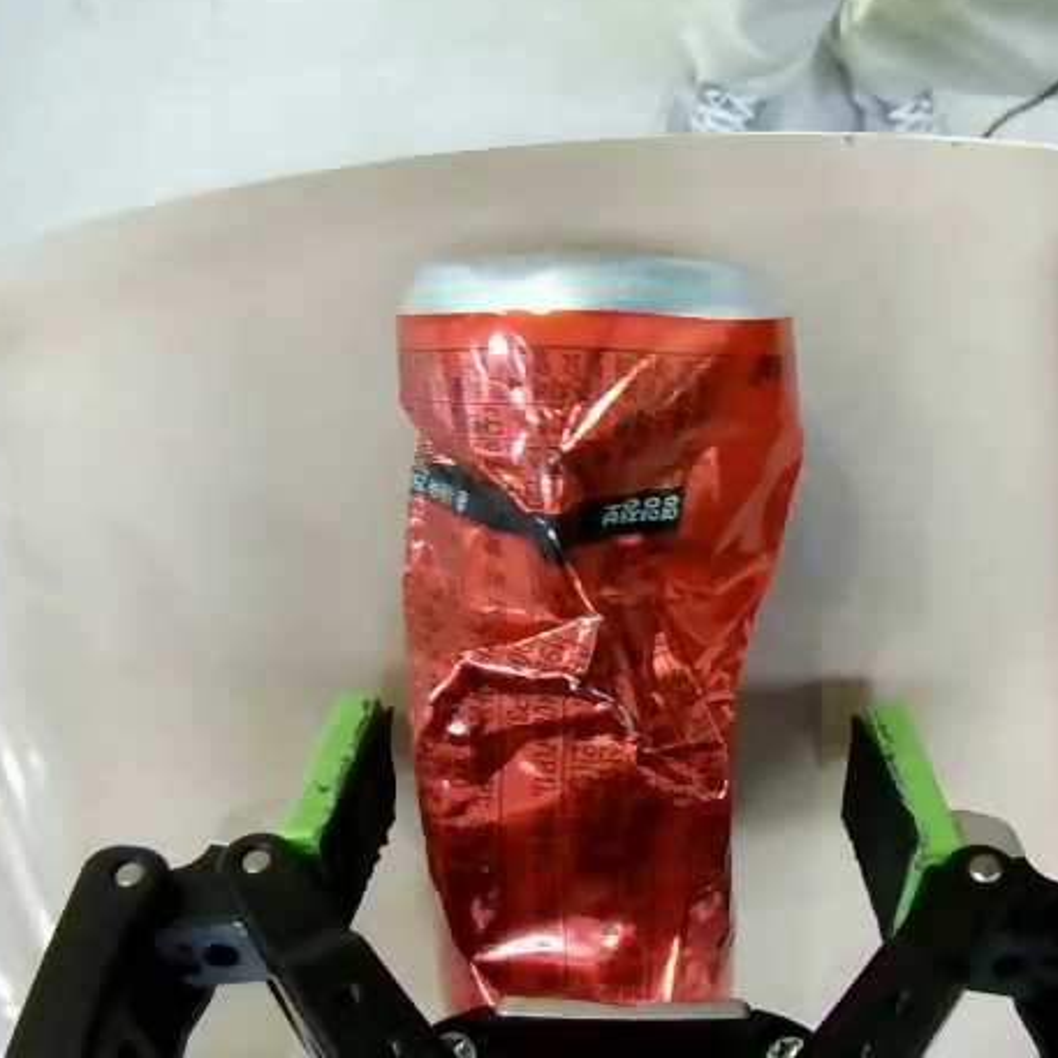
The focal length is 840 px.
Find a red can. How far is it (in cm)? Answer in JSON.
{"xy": [577, 642], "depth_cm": 9.9}
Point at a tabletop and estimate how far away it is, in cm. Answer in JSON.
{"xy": [170, 408], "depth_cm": 13.9}
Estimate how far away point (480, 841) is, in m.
0.106
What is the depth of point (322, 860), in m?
0.100
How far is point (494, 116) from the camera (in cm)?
89.8
